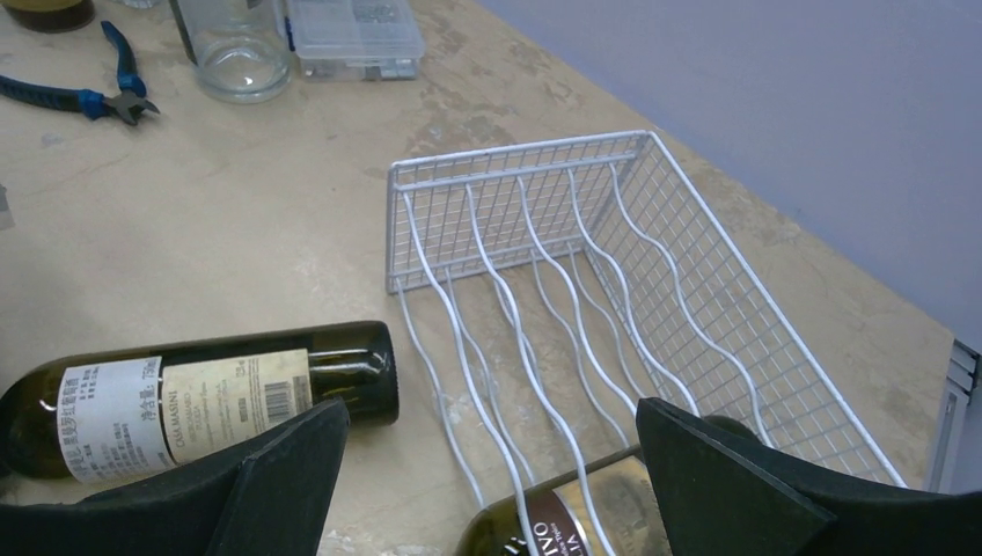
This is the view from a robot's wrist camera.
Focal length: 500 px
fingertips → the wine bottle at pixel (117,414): 24 centimetres
